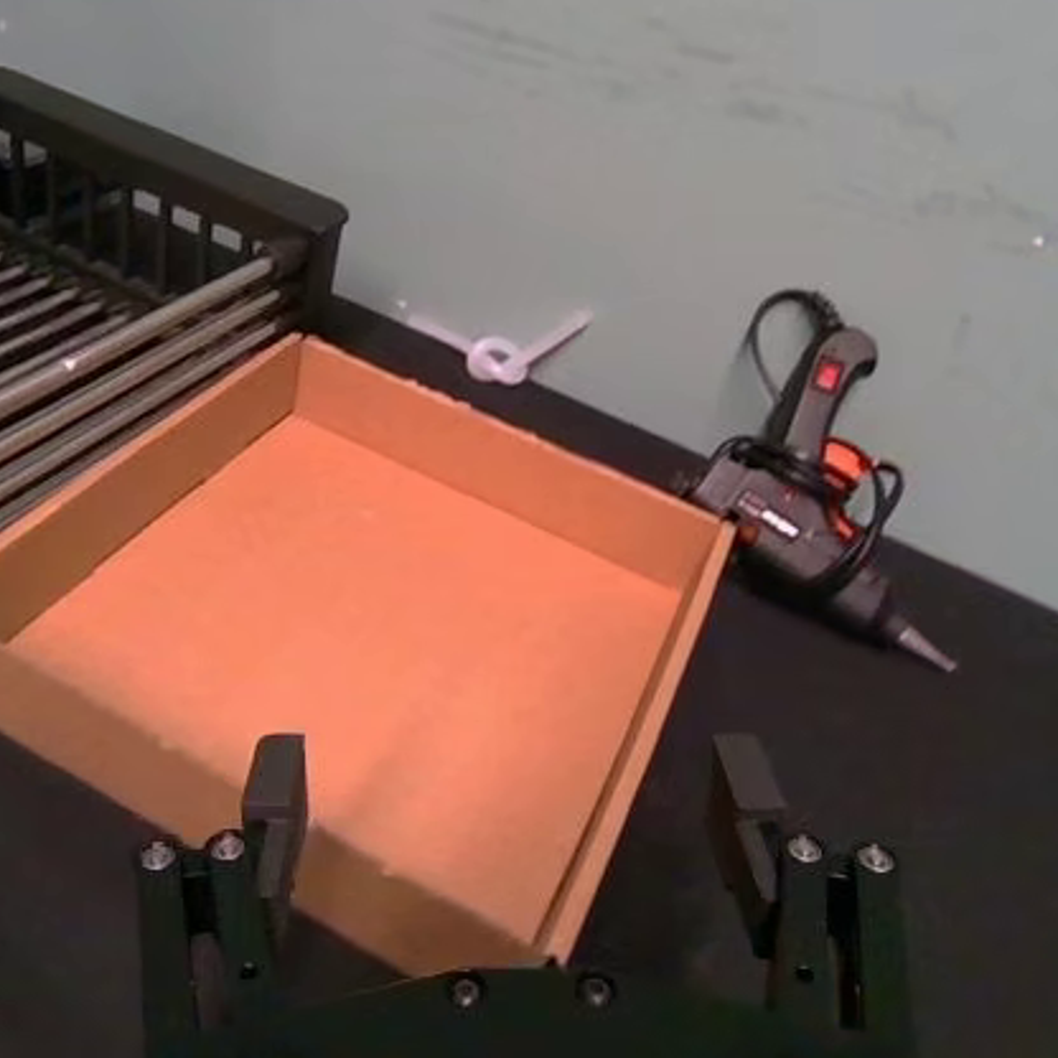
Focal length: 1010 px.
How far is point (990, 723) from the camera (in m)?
0.389
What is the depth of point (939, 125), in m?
0.389
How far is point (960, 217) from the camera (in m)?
0.402
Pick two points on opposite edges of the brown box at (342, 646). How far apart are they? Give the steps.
Actual size ≈ 20.0 cm
Edges: (36, 511), (639, 778)
Size in pixels = √((639 − 36)² + (778 − 511)²) = 659 px
